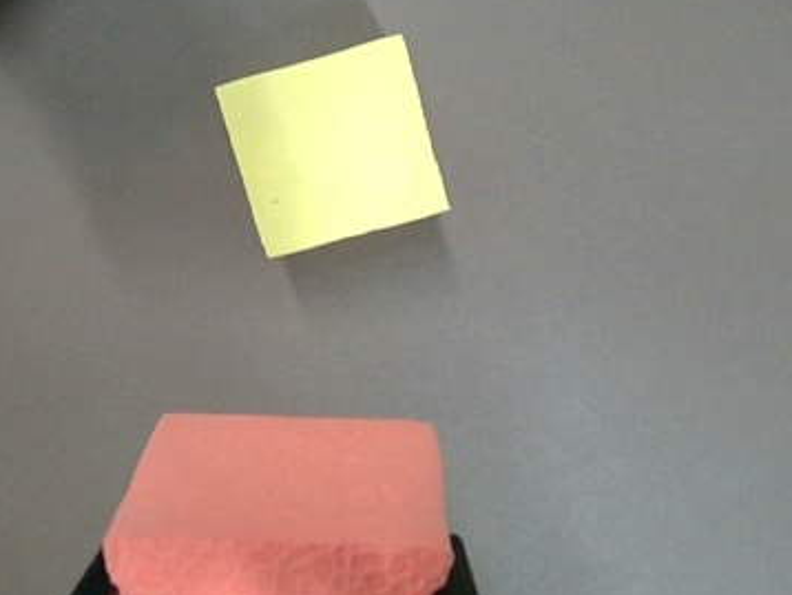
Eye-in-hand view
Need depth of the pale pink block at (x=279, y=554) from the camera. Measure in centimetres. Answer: 13.1 cm
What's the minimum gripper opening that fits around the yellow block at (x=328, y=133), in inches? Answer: 2.4 in
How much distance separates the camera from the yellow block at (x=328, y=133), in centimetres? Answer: 27.8 cm
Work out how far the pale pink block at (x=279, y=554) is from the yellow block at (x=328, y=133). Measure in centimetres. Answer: 17.2 cm
